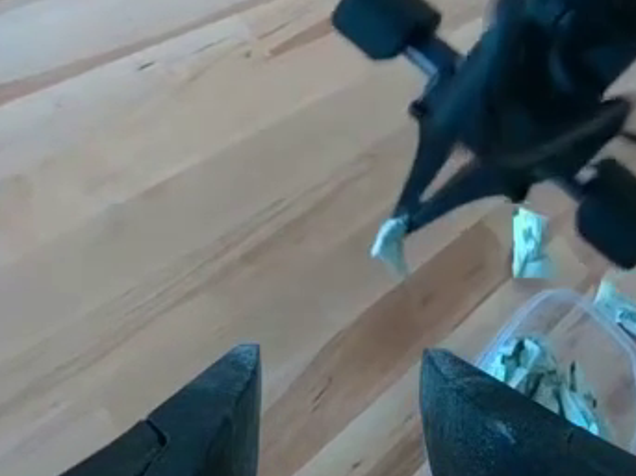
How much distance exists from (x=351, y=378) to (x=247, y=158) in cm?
15.3

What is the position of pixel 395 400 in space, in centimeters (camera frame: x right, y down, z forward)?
(4.5, 9.5, 34.7)

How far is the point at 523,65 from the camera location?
0.260 meters

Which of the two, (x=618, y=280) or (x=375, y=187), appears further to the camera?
(x=618, y=280)

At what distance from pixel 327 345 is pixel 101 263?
135mm

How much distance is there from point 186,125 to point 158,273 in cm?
10.4

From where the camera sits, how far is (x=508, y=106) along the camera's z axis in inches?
9.87

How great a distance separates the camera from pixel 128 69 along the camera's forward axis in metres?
0.387

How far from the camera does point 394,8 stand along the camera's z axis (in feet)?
0.967

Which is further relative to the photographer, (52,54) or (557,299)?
(557,299)

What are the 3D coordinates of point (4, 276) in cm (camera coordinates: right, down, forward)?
(-16.3, 2.0, 30.3)

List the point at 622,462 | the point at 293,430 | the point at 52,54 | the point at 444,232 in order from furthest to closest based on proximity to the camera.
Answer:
the point at 444,232 > the point at 52,54 > the point at 293,430 > the point at 622,462

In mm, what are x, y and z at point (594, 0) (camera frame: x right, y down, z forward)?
(112, -96, 254)

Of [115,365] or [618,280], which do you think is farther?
[618,280]

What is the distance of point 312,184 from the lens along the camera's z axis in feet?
1.298

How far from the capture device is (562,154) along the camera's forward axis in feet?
0.803

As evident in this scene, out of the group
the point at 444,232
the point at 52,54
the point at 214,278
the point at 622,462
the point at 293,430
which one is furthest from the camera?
the point at 444,232

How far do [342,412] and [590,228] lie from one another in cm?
16.0

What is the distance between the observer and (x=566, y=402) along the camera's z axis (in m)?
0.348

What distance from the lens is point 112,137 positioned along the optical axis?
36.1 cm

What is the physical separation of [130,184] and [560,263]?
30.3 cm

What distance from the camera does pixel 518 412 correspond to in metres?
0.079

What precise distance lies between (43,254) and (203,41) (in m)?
0.189
